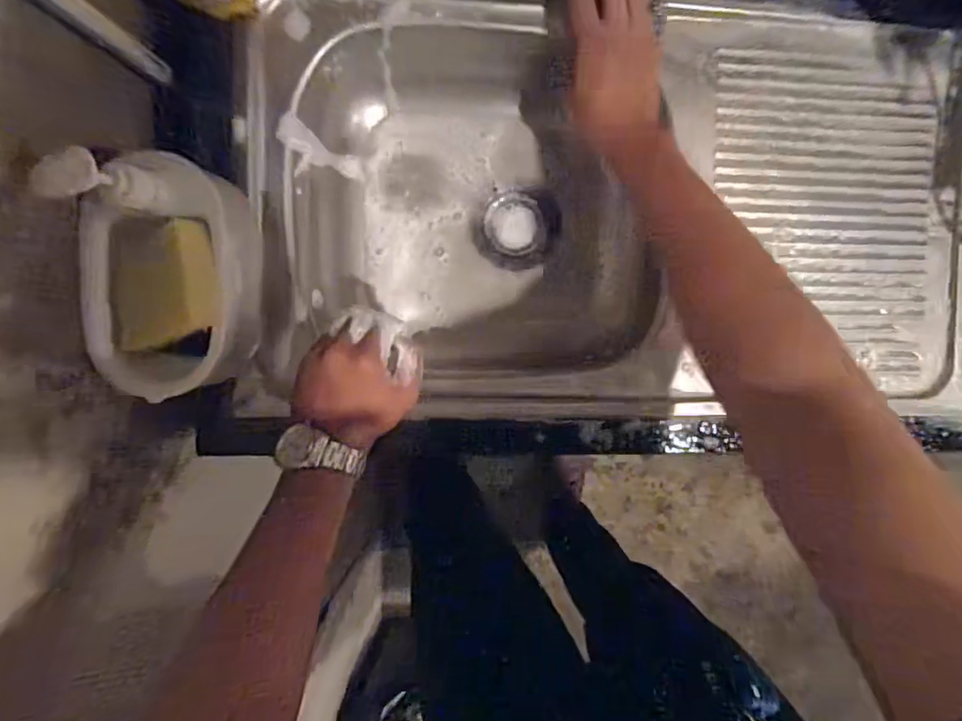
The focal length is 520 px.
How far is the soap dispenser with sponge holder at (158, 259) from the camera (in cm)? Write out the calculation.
Edge pixels: (150, 149), (150, 404)
True size: about 20.7 cm
Size in pixels = 404 - 149 = 255 px
Depth = focal length * true size / size in pixels = 520 * 20.7 / 255 = 42.2 cm
